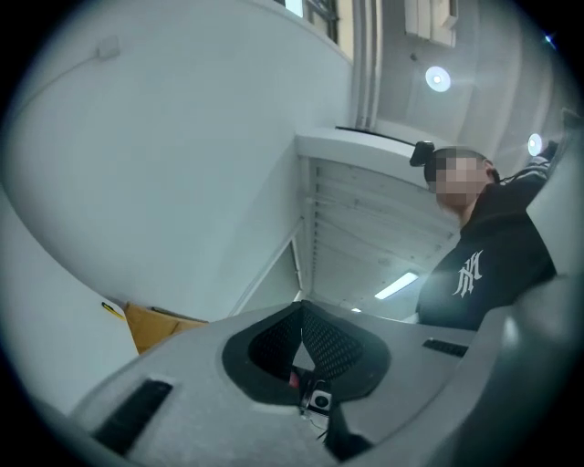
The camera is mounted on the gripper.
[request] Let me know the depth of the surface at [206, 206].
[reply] 73.6 centimetres.
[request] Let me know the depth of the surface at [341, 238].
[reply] 229.7 centimetres.
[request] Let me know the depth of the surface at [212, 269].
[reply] 94.0 centimetres.
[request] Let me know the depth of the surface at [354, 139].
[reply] 102.7 centimetres.
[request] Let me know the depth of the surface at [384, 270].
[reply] 224.3 centimetres.
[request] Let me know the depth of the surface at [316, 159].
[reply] 148.4 centimetres.
